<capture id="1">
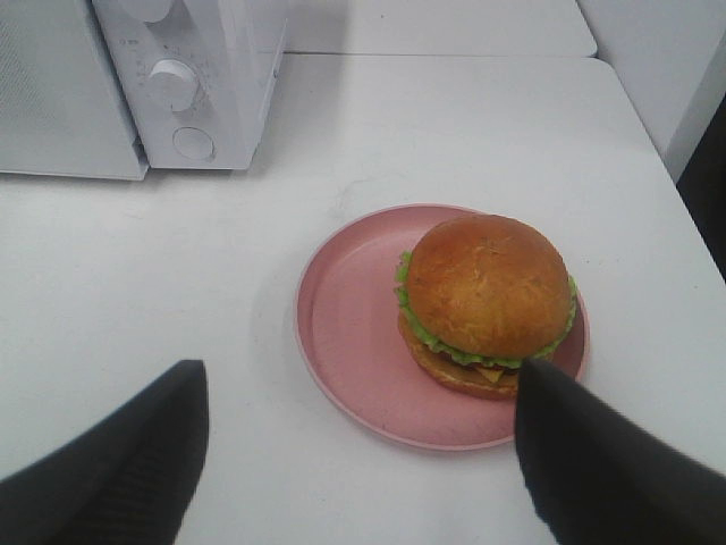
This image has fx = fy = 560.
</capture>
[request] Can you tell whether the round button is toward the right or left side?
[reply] Left.
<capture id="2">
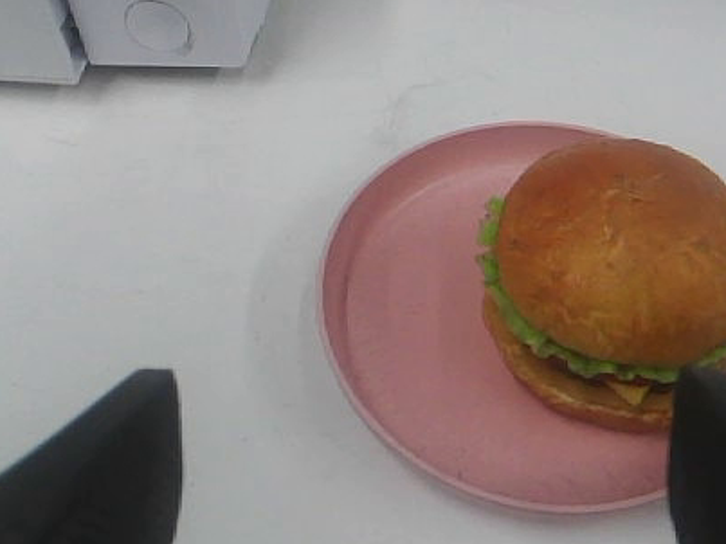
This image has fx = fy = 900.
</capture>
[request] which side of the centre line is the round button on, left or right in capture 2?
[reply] Left.
